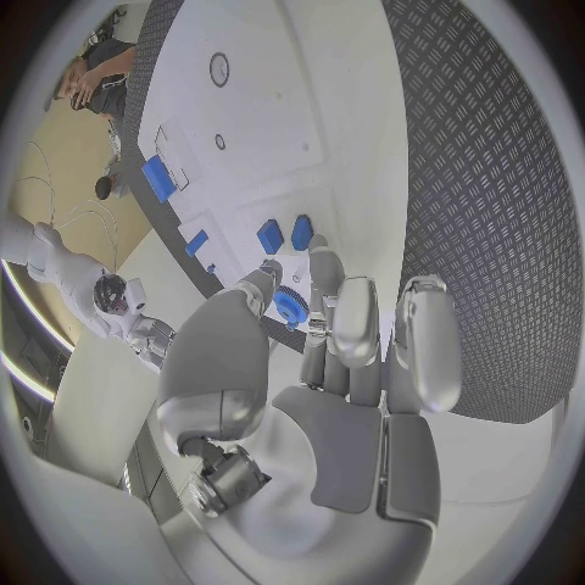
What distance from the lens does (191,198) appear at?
0.683 ft

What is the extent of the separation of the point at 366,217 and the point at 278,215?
0.075 meters

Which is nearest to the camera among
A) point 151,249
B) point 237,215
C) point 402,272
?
point 402,272

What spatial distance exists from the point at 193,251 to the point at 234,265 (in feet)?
0.226

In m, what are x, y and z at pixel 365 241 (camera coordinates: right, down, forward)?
(0.054, -0.032, 0.119)

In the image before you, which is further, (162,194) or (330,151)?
(162,194)

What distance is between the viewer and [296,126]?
82 millimetres

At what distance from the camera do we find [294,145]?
0.092m

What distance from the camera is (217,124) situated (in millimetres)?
104

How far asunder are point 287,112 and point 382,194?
72 mm

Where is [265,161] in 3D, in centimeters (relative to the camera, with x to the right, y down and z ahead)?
(-2.3, -8.1, 11.0)

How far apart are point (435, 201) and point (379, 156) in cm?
4.4

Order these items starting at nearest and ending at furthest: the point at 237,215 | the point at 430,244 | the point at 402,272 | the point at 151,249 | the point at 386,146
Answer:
the point at 386,146 < the point at 430,244 < the point at 402,272 < the point at 237,215 < the point at 151,249

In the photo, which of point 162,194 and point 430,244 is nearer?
point 430,244

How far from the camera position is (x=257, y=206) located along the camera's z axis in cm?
14.8

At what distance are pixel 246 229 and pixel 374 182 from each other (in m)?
0.143

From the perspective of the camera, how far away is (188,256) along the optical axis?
0.427 m

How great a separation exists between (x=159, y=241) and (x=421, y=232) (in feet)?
5.572

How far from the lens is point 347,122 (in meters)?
0.072

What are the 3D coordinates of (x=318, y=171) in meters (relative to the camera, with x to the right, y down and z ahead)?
(0.016, -0.067, 0.101)

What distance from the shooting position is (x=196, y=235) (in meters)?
0.220

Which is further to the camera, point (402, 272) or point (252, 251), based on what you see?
point (252, 251)

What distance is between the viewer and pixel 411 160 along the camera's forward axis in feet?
0.237
